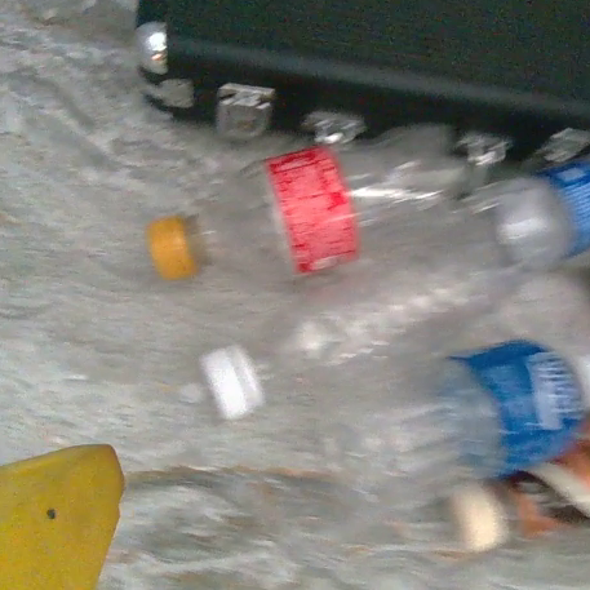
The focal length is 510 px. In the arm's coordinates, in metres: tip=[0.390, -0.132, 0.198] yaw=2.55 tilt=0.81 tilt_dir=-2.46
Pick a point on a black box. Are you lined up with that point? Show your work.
Black box: pixel (518, 54)
Spot straight below the gripper: (269, 454)
Gap right in the picture ≈ 0.121 m
Gap up in the picture ≈ 0.220 m
Picture right, in the arm's axes = (cos(yaw), sin(yaw)) = (cos(2.55), sin(2.55)) = (-0.830, 0.558)
Picture up, in the arm's axes = (-sin(yaw), cos(yaw)) = (-0.558, -0.830)
Move = gap right · picture right + gap up · picture up = 0.121 · (-0.830, 0.558) + 0.220 · (-0.558, -0.830) = (-0.223, -0.115) m
Goal = tip + move = (0.390, -0.132) + (-0.223, -0.115) = (0.167, -0.247) m
Length of the move = √((-0.223)² + (-0.115)²) = 0.251 m
Lined up (within 0.02 m)? 0.251 ≥ 0.02, so no
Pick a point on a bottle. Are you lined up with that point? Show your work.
Bottle: pixel (575, 489)
Spot straight below the gripper: (269, 454)
Gap right in the picture ≈ 0.149 m
Gap up in the picture ≈ -0.017 m
Picture right, in the arm's axes = (cos(yaw), sin(yaw)) = (cos(2.55), sin(2.55)) = (-0.830, 0.558)
Picture up, in the arm's axes = (-sin(yaw), cos(yaw)) = (-0.558, -0.830)
Move = gap right · picture right + gap up · picture up = 0.149 · (-0.830, 0.558) + (-0.017) · (-0.558, -0.830) = (-0.114, 0.097) m
Goal = tip + move = (0.390, -0.132) + (-0.114, 0.097) = (0.276, -0.035) m
Length of the move = √((-0.114)² + 0.097²) = 0.150 m
Lined up (within 0.02 m)? 0.150 ≥ 0.02, so no
